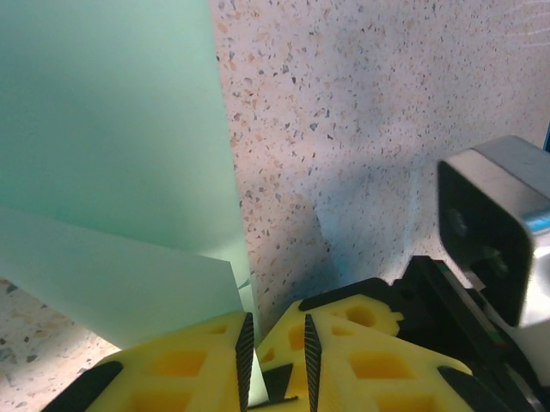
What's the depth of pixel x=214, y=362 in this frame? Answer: Approximately 6.4 centimetres.
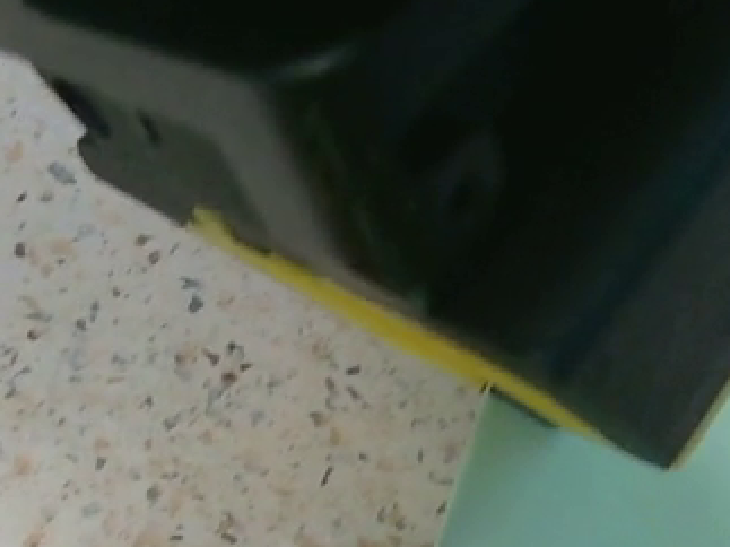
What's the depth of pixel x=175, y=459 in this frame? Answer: Approximately 13.5 centimetres.
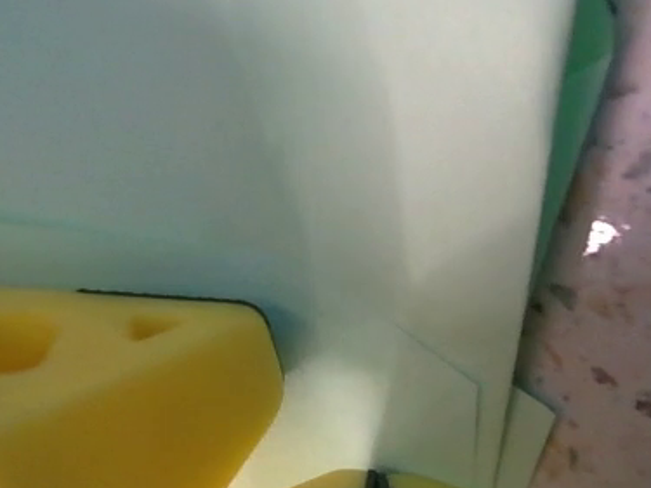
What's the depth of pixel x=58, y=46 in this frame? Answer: Approximately 8.7 centimetres.
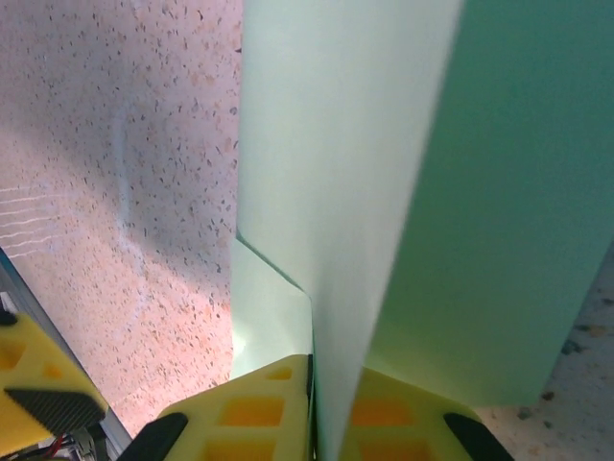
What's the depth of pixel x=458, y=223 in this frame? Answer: Approximately 7.8 centimetres.
